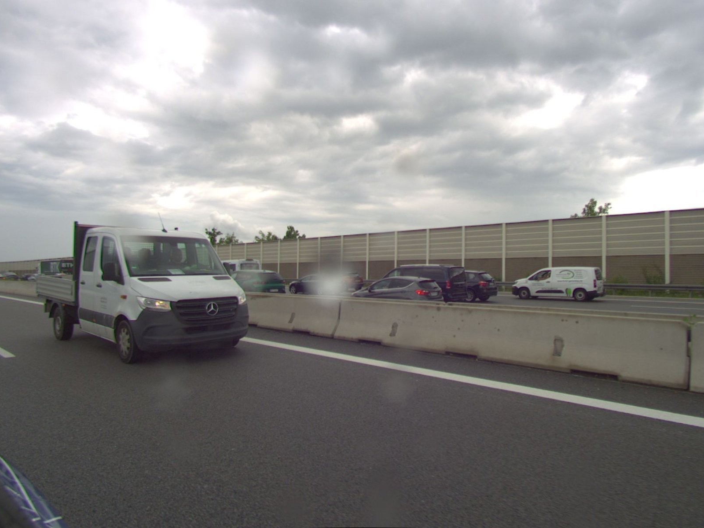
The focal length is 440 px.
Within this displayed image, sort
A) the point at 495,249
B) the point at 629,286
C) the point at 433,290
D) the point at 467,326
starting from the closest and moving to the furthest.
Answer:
the point at 467,326, the point at 433,290, the point at 629,286, the point at 495,249

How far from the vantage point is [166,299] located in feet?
31.4

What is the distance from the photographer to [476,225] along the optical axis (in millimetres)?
40173

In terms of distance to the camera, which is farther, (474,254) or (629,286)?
(474,254)

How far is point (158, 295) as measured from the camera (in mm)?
9412

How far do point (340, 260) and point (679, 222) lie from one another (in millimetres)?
32979

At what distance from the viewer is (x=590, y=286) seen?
22.1 m

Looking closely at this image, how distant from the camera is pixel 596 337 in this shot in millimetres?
5876

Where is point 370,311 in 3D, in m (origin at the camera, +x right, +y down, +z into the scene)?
(0.37, 0.91, 8.71)

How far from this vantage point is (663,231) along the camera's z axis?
3044 centimetres

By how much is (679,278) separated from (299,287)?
30.7 meters

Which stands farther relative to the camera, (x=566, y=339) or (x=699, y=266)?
(x=699, y=266)

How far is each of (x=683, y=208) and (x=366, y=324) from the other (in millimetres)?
31213

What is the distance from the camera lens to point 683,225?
2966 centimetres

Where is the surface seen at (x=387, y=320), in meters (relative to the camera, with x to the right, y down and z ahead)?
(0.69, 1.05, 8.37)

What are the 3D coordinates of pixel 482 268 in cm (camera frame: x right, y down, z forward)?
(1185, 36, 3953)

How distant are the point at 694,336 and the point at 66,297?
10.7 metres

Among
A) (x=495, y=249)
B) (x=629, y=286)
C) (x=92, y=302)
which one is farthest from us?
(x=495, y=249)

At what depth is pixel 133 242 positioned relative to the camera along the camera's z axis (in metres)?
10.5

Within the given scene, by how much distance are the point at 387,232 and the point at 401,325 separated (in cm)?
3947

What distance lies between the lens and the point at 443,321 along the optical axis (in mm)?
7537

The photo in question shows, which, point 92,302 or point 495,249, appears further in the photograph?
point 495,249

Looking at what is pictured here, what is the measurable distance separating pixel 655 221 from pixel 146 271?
33644mm
